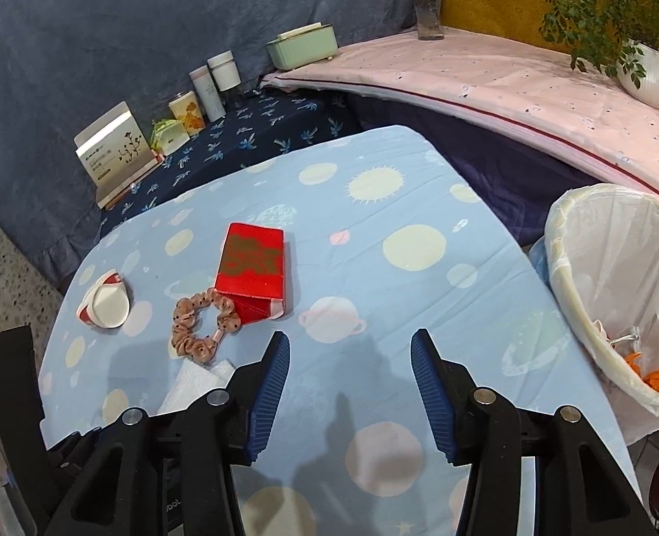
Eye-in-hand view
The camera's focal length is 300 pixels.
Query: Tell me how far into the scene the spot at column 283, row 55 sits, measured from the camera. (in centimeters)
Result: Close to 71.6 cm.
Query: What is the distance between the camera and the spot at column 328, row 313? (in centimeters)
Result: The camera is 23.5 cm from the spot at column 328, row 313.
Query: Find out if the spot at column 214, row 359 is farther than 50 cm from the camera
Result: No
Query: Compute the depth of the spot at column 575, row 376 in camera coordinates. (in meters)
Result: Close to 0.142 m.
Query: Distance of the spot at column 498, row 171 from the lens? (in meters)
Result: Estimated at 0.547 m.
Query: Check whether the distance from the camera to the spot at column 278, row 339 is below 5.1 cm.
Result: No
